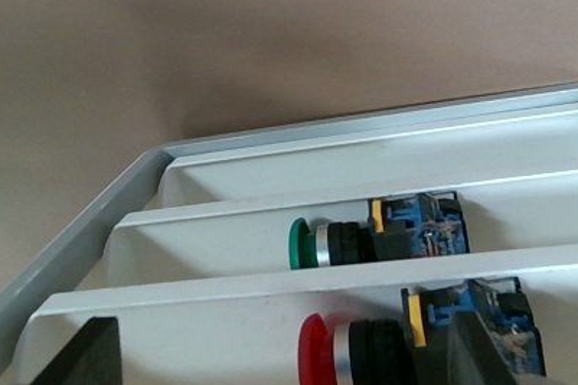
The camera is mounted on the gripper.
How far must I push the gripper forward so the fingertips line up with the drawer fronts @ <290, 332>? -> 3 cm
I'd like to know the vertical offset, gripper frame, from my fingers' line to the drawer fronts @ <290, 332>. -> Down 2 cm
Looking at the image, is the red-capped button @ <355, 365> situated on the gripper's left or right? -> Right
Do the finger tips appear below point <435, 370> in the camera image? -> No
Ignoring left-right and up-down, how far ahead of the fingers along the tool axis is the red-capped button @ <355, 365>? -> 1 cm
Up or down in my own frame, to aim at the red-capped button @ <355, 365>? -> Down
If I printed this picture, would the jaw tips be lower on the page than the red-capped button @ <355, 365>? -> No
